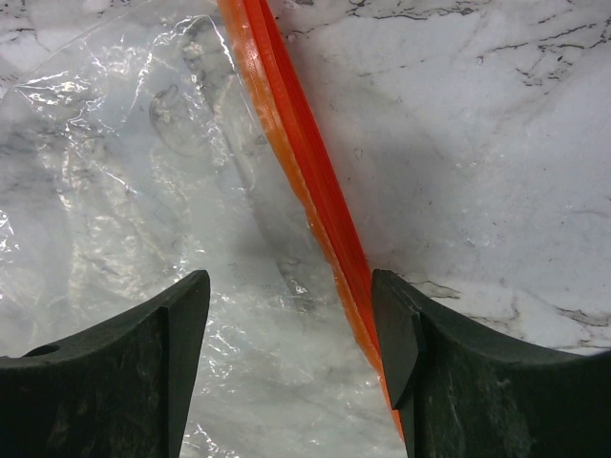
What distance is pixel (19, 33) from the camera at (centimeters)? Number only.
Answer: 13.8
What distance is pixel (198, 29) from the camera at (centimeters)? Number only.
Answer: 12.6
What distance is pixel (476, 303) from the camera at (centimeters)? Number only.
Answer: 16.1
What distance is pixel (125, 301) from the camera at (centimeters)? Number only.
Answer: 20.1
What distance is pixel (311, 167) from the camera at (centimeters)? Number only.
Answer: 13.4
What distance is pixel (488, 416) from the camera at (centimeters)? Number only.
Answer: 6.0
